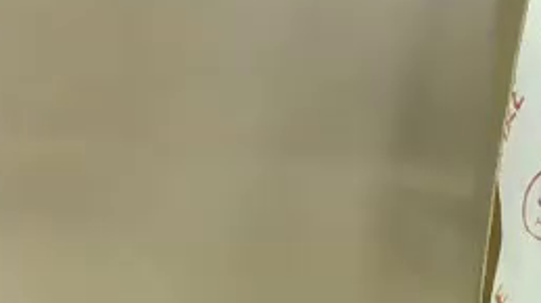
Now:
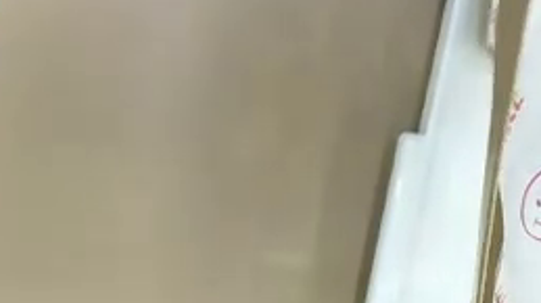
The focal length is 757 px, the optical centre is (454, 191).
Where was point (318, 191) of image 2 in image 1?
[480, 74]
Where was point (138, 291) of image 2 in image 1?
[197, 210]
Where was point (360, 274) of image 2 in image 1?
out of view
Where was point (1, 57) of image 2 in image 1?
out of view
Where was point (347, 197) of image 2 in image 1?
hidden
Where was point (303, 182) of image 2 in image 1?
[457, 60]
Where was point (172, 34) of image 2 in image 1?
out of view
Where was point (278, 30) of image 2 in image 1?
out of view
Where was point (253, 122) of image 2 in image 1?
out of view
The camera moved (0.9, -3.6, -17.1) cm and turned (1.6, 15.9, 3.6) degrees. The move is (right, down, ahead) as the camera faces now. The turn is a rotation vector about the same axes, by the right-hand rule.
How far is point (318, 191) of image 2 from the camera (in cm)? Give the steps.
In image 1: (480, 74)
Lens distortion: small
Without the rotation = (480, 74) rotated by (-1.6, -15.9, -3.6) degrees = (260, 98)
Shift in y = 98 - 191 = -93 px
Pixels from centre = 98 - 191 = -93 px
Depth = (focal length × move down - pixels from centre × move ahead) / shift = (757 × (-3.6) - (-93) × (-17.1)) / (-93) = (-2725.2 - 1590.3) / (-93) = -4315.5 / (-93) = 46.4 cm
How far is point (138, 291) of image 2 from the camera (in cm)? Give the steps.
In image 1: (197, 210)
Lens distortion: too large to triangulate
Depth by eye ≈ 42.8 cm
